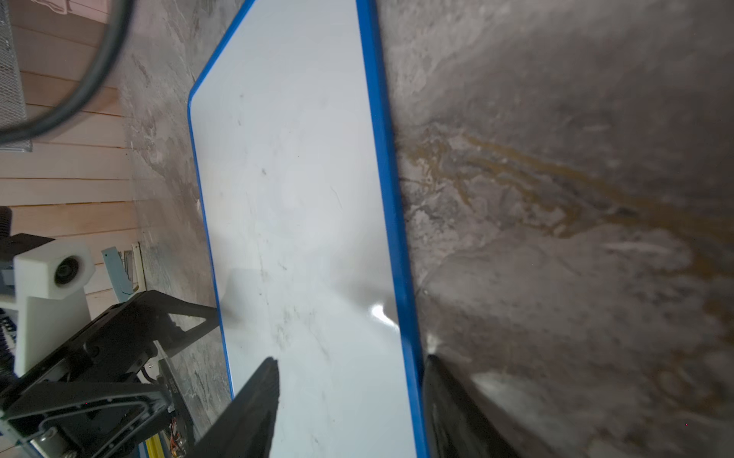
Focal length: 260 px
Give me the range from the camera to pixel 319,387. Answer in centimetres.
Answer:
approx. 15.2 cm
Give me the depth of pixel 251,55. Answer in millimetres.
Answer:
approx. 153 mm
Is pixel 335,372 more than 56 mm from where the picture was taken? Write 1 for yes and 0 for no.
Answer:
1
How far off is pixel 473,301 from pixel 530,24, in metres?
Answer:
approx. 0.074 m
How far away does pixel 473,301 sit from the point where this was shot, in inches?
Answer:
approx. 3.3 in
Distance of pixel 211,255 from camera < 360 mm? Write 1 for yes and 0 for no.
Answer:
1
